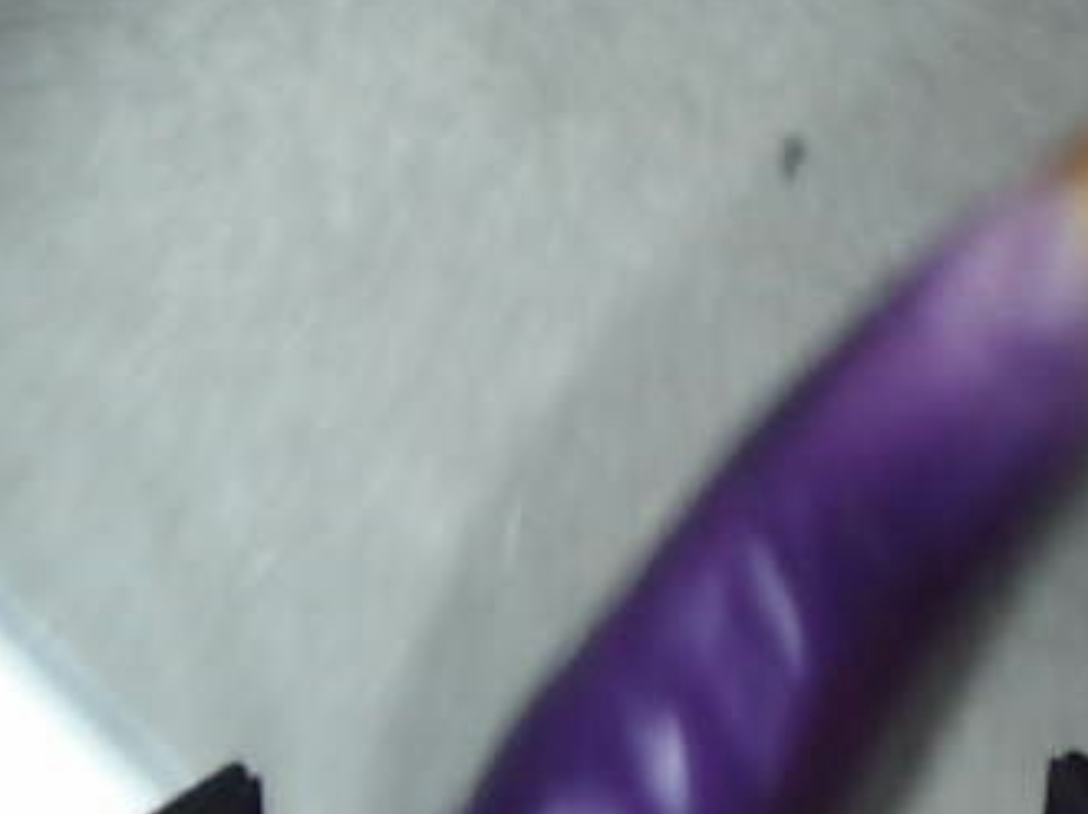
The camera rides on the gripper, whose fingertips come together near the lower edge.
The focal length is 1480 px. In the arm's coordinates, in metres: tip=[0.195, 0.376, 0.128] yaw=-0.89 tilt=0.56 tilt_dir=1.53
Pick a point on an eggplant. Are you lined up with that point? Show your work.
Eggplant: pixel (809, 657)
Where the gripper would land: (936, 661)
Gap right in the image ≈ -0.014 m
Gap up in the image ≈ 0.001 m
Image right, in the arm's axes = (cos(yaw), sin(yaw)) = (cos(-0.89), sin(-0.89)) = (0.629, -0.777)
Image up, in the arm's axes = (-sin(yaw), cos(yaw)) = (0.777, 0.629)
Move = gap right · image right + gap up · image up = -0.014 · (0.629, -0.777) + 0.001 · (0.777, 0.629) = (-0.008, 0.012) m
Goal = tip + move = (0.195, 0.376) + (-0.008, 0.012) = (0.187, 0.388) m
Length of the move = √((-0.008)² + 0.012²) = 0.014 m
Lined up (within 0.02 m)? 0.014 < 0.02, so yes
